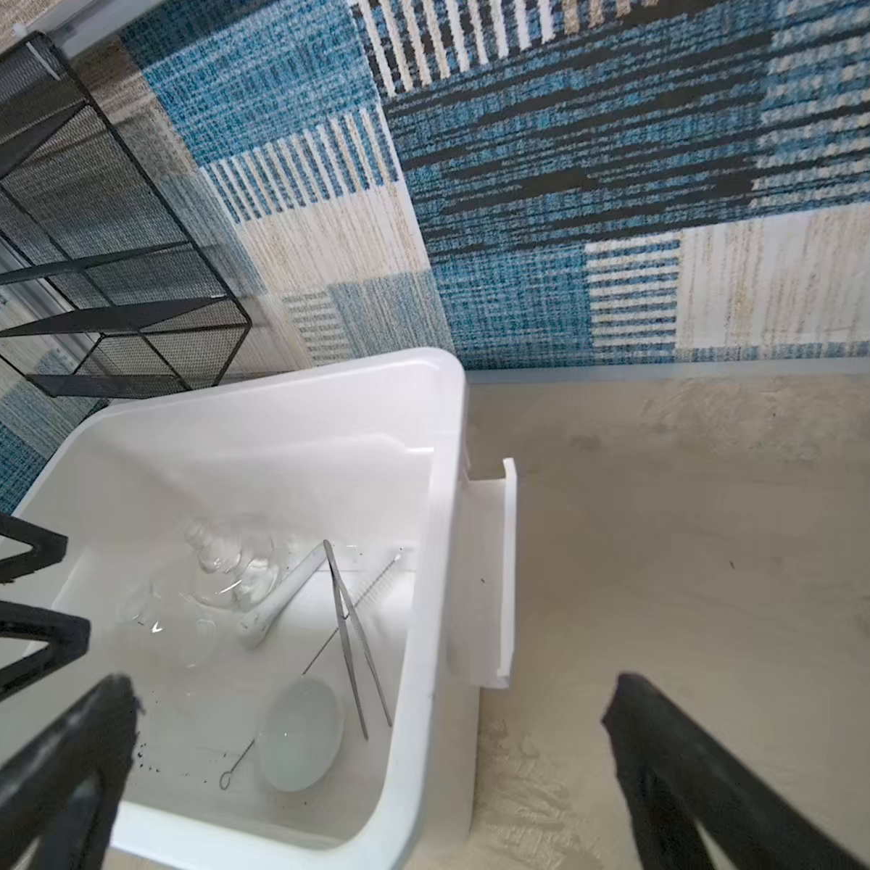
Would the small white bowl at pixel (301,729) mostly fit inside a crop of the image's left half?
Yes

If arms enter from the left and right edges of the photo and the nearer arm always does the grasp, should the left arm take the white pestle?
Yes

